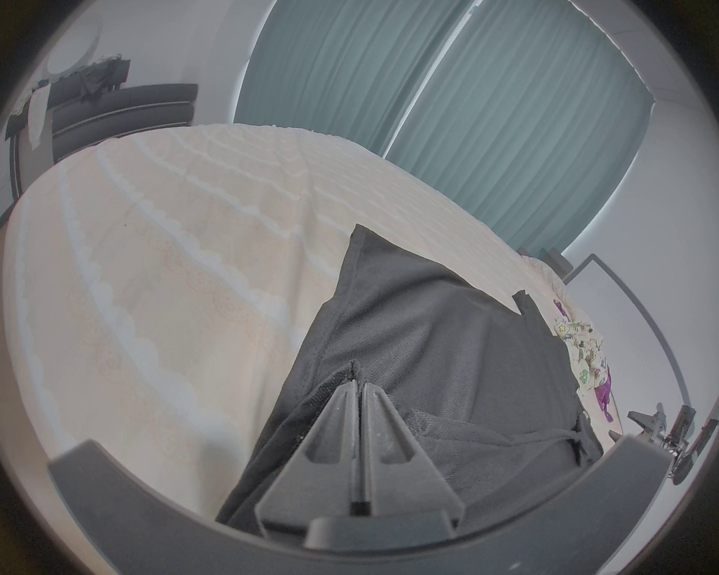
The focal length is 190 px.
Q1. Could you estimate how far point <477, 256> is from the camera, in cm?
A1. 45.6

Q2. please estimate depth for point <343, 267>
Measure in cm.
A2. 18.7

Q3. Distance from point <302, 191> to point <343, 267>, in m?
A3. 0.152

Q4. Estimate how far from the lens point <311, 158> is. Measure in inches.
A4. 16.6

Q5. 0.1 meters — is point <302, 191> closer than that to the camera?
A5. nope

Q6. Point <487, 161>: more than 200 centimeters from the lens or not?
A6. nope

